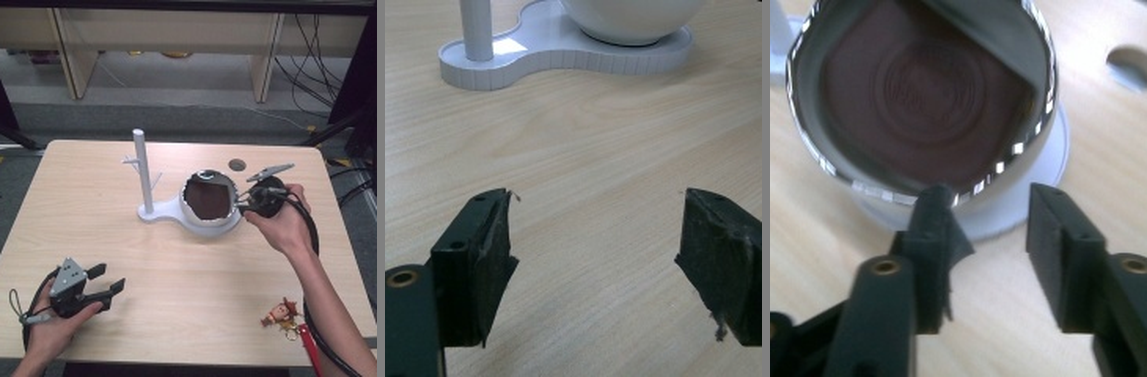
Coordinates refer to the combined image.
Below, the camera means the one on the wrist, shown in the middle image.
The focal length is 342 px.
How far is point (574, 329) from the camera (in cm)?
12.1
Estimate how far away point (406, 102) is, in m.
0.21
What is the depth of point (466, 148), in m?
0.19
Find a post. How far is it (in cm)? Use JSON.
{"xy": [475, 30], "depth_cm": 22.6}
